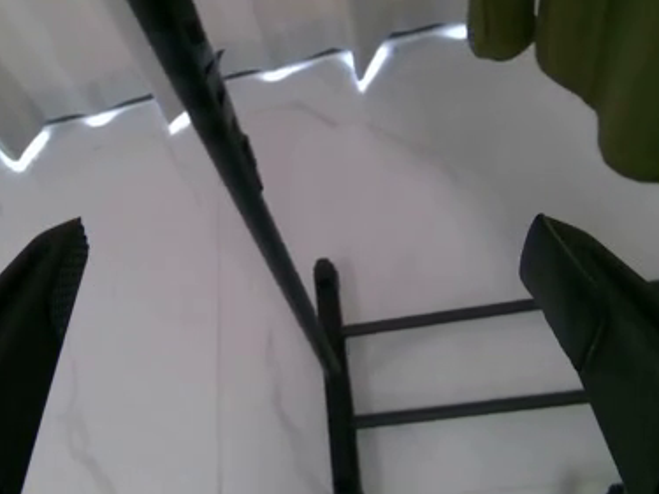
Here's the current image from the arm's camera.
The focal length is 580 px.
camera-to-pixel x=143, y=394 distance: 35.7 inches
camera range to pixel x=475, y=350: 34.3 inches
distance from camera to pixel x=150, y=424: 34.5 inches
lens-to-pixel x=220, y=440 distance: 33.4 inches
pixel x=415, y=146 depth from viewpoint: 43.2 inches
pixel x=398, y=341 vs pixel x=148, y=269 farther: pixel x=148, y=269
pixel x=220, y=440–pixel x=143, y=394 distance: 6.4 inches
